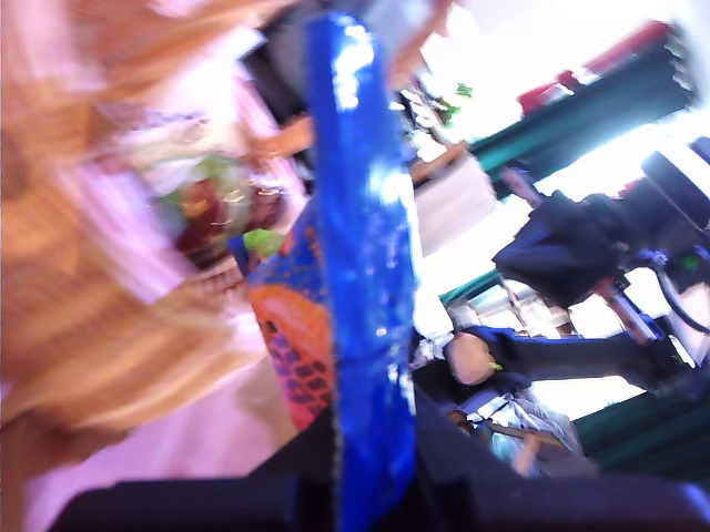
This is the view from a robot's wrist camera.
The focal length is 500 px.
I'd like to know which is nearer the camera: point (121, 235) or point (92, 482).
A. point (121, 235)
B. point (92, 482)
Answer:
A.
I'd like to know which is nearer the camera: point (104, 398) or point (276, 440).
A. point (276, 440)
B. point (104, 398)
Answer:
B.
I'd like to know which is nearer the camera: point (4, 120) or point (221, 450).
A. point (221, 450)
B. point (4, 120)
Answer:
B.
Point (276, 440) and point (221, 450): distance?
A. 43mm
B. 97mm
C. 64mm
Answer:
C.
